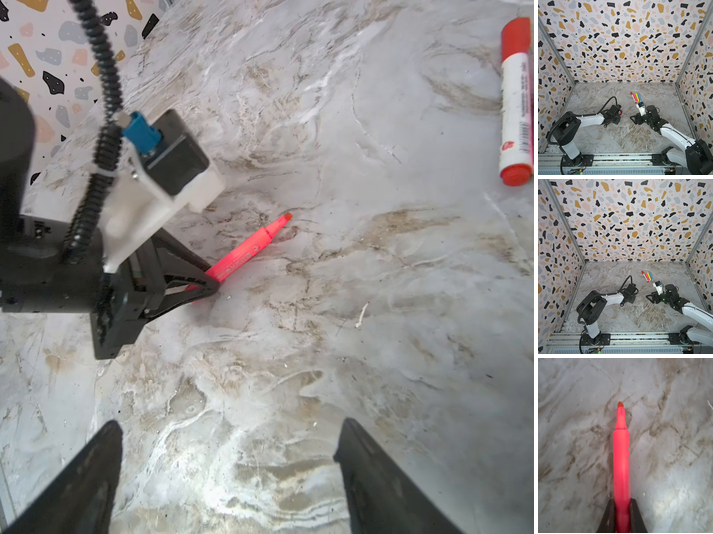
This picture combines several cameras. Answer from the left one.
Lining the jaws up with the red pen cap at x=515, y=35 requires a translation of 9 inches to the right and 5 inches up.
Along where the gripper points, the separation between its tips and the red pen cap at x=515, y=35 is 9 inches.
